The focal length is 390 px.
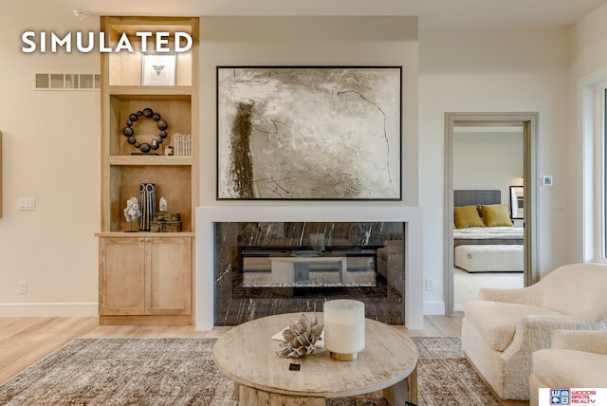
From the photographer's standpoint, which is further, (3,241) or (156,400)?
(3,241)

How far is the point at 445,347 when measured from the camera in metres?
3.19

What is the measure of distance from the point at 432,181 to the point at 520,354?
2.21 meters

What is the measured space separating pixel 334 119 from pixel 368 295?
173 centimetres

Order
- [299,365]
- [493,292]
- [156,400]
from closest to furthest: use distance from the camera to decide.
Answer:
[299,365], [156,400], [493,292]

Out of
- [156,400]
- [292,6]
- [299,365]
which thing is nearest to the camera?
[299,365]

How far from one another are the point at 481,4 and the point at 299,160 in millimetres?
2140

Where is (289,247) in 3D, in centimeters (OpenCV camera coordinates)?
(-13, 43, 379)

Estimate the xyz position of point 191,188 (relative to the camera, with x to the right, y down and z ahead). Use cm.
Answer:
(-116, -15, 405)

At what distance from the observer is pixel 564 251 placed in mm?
4078

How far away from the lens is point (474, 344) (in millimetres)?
2666

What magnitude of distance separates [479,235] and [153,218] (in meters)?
5.25

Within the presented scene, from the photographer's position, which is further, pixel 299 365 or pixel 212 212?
pixel 212 212

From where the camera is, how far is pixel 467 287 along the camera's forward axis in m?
5.33

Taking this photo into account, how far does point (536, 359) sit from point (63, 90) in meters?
4.69

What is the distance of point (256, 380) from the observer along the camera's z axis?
1.65 metres

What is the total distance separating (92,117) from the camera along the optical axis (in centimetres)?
411

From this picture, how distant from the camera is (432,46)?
4.11m

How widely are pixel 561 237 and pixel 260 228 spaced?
3.13 m

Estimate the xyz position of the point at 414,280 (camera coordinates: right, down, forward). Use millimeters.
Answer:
(1053, 730, 3697)

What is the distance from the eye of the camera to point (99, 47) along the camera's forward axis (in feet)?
13.3

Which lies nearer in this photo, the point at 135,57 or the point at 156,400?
the point at 156,400

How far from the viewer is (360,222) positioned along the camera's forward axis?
12.3 ft
